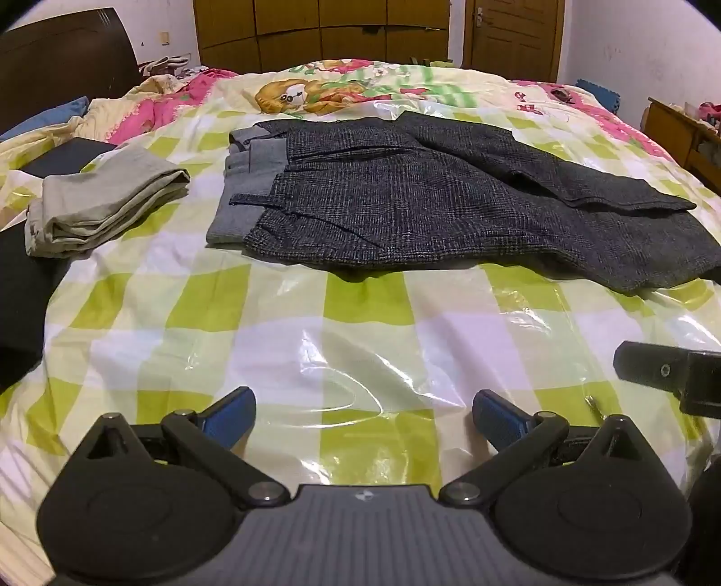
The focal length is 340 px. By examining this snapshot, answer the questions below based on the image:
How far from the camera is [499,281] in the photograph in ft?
0.711

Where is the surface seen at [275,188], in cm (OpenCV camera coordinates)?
(-7.9, -11.6, 28.8)

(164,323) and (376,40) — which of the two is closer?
(164,323)

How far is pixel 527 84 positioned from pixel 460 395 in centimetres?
129.8

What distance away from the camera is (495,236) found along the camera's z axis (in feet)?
0.765

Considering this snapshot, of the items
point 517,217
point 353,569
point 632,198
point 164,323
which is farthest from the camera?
point 632,198

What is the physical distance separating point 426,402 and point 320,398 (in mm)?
54

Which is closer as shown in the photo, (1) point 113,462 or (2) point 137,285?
(1) point 113,462

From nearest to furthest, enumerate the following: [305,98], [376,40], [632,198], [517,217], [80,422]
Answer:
[80,422] < [517,217] < [632,198] < [305,98] < [376,40]

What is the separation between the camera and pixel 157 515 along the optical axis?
1.81 inches

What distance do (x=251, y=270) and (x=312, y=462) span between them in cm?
14.7

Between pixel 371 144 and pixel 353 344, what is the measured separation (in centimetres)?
25.9

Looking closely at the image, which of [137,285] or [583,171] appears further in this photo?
[583,171]

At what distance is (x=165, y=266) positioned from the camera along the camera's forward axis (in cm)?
24.3

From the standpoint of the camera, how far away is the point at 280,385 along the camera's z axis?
0.172 metres

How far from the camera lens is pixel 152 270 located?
0.790 feet

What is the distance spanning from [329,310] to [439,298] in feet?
0.227

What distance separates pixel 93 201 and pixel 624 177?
696 mm

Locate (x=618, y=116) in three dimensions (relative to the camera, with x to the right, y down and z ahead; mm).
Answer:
(1853, -1428, 1573)

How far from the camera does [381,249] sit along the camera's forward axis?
237mm

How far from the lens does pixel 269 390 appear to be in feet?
0.560

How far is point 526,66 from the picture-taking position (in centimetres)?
203.0

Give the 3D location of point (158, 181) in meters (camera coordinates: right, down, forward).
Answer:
(-0.215, -0.141, 0.290)
